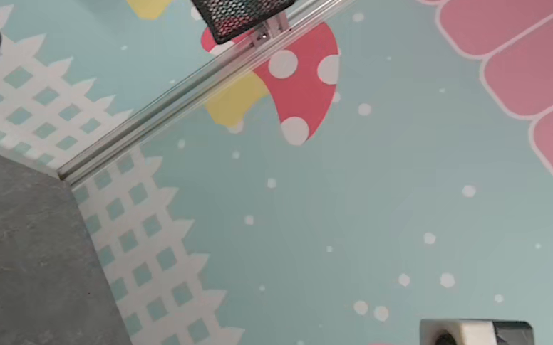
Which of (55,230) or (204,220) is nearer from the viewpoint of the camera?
(55,230)

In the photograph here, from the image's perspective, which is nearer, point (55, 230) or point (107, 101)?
point (55, 230)

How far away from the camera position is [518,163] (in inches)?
28.40

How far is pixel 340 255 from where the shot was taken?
28.62 inches

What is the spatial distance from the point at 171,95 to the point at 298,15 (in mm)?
240

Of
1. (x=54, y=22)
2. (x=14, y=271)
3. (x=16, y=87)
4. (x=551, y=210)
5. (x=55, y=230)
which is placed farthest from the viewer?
(x=551, y=210)

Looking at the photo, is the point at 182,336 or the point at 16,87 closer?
the point at 16,87

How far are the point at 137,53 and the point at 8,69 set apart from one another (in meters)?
0.184

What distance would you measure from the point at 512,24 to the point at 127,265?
2.220 ft

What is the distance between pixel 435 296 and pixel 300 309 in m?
0.183

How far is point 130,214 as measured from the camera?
0.796 m

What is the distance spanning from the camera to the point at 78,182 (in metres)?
0.821

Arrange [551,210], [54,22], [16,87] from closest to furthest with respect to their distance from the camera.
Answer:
1. [54,22]
2. [16,87]
3. [551,210]

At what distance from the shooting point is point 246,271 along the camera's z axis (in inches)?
29.19

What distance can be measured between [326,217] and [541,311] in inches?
11.33

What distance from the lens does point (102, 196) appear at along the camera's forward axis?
0.812m

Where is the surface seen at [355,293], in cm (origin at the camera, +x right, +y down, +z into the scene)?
(10.7, 16.4, 71.1)

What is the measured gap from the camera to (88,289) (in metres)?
0.647

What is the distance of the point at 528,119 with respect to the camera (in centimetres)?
73.3

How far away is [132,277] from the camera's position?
2.519 feet

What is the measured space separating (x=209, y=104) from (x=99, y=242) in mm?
297

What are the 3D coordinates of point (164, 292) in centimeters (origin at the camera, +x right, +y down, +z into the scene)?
(-18.5, 18.5, 75.3)

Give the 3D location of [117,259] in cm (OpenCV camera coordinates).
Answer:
(-27.6, 14.1, 78.0)
